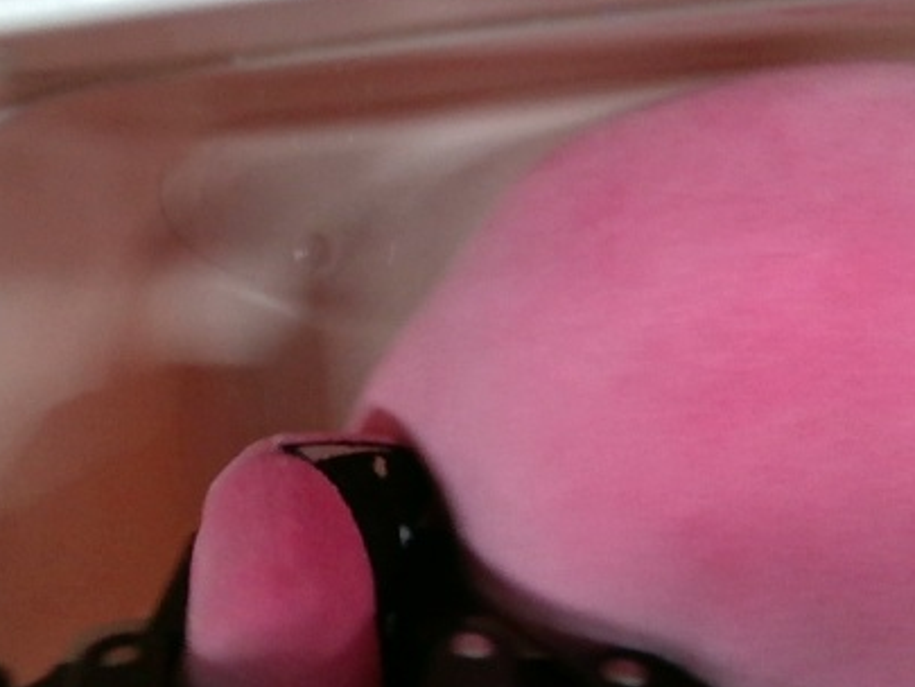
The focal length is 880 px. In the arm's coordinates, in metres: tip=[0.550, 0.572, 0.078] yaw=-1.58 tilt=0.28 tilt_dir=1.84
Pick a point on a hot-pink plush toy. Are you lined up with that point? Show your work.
Hot-pink plush toy: at (742, 392)
Spot straight below the gripper: (406, 434)
Offset right in the picture ≈ 0.068 m
Offset up in the picture ≈ 0.050 m
Picture right, in the arm's axes = (cos(yaw), sin(yaw)) = (cos(-1.58), sin(-1.58)) = (-0.009, -1.000)
Picture up, in the arm's axes = (-sin(yaw), cos(yaw)) = (1.000, -0.009)
Move = offset right × picture right + offset up × picture up = 0.068 × (-0.009, -1.000) + 0.050 × (1.000, -0.009) = (0.049, -0.068) m
Target = tip + move = (0.550, 0.572) + (0.049, -0.068) = (0.599, 0.504) m
Distance to move = √(0.049² + (-0.068)²) = 0.084 m
Lined up (within 0.02 m)? 0.084 ≥ 0.02, so no
